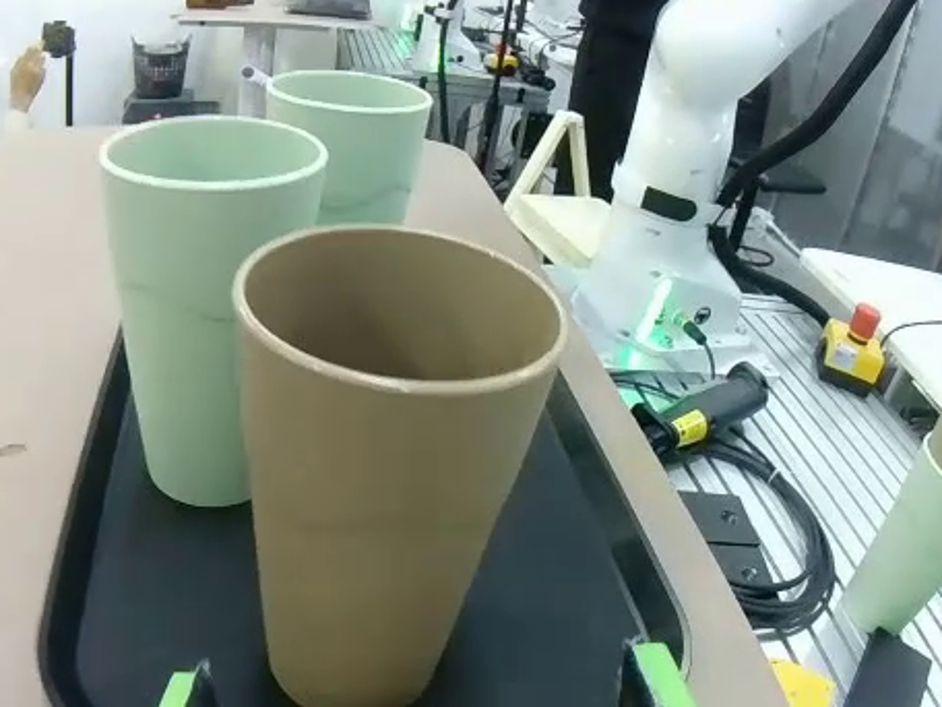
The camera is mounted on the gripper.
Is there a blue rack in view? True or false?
False.
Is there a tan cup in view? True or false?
True.
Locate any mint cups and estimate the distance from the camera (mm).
(207, 304), 258 mm
